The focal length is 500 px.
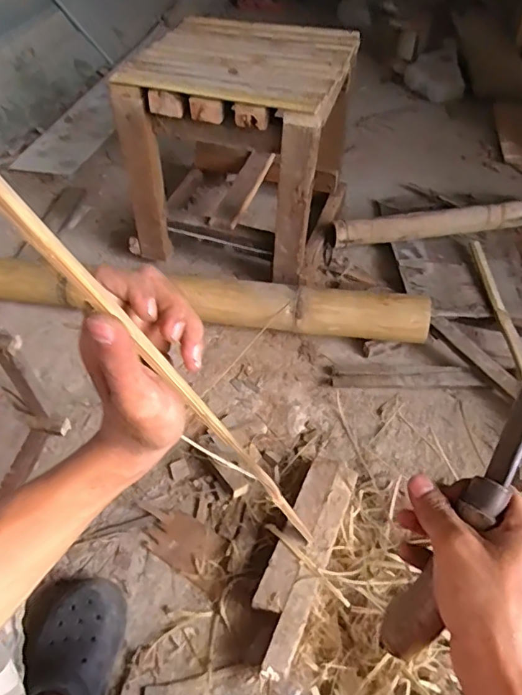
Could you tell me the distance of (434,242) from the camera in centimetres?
114.9

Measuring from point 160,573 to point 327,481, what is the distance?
0.970ft

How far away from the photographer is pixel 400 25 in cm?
185.1

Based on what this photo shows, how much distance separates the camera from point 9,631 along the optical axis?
1.716 ft

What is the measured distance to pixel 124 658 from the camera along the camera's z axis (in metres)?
0.715

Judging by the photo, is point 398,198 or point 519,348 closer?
point 519,348

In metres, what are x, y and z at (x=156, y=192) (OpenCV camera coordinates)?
(-0.219, -0.326, 1.045)

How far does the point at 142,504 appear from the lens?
0.869 m

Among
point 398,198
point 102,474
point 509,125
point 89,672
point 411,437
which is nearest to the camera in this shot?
point 102,474

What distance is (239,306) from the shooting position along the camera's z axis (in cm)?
97.1

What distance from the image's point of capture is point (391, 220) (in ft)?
3.772

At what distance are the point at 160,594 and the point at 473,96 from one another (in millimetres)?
1719

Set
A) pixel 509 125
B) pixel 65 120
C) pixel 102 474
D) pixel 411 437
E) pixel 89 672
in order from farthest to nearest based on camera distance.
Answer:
1. pixel 65 120
2. pixel 509 125
3. pixel 411 437
4. pixel 89 672
5. pixel 102 474

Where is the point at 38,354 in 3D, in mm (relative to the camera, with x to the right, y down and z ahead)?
(-443, 14, 992)

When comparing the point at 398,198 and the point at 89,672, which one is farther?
the point at 398,198

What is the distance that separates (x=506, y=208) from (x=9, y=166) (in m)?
1.380

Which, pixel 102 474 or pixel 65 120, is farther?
pixel 65 120

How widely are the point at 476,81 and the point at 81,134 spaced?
132.7 centimetres

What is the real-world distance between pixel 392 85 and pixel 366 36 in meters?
0.458

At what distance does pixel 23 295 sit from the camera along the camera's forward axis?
1.049 metres

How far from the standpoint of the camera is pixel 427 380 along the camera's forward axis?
917mm

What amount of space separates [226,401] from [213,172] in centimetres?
66.8

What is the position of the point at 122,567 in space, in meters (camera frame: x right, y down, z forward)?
(-0.219, 0.347, 0.786)
